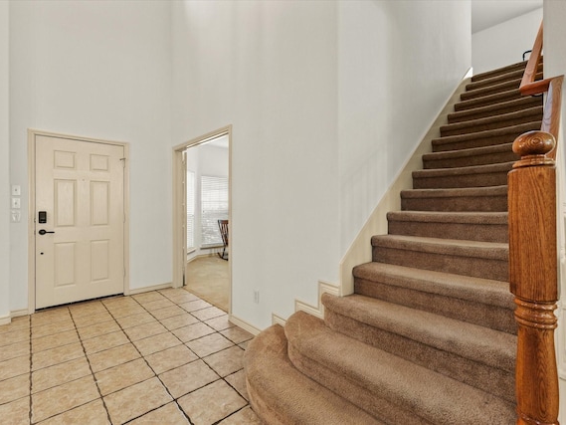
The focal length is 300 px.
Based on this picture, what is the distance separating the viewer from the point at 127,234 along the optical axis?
4056mm

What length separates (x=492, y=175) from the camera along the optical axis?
251cm

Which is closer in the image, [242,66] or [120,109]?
[242,66]

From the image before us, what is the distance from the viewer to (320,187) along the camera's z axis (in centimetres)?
224

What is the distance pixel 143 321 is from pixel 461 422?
296 centimetres

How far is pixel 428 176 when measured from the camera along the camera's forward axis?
2.89 meters

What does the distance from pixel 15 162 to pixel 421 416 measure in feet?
14.2

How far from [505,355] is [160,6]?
216 inches

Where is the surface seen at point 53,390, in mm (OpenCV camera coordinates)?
(-1537, 1191, 1975)

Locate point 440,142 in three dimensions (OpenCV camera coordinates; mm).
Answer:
(1713, -759, 3216)

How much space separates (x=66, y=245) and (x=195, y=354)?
7.87 feet

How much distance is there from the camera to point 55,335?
2799mm

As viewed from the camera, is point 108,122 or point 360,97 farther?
point 108,122

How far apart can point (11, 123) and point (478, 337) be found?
4.63 m

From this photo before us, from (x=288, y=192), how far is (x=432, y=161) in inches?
66.2

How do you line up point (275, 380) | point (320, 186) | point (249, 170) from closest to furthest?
point (275, 380) → point (320, 186) → point (249, 170)

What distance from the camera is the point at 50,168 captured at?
3512 mm

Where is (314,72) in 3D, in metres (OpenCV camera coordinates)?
(0.25, -1.08, 2.27)

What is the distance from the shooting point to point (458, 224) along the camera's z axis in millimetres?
2222

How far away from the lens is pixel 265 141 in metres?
2.72

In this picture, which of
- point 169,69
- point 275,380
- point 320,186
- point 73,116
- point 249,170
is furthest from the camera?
point 169,69

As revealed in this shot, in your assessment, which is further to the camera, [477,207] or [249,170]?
[249,170]

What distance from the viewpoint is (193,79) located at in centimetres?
391
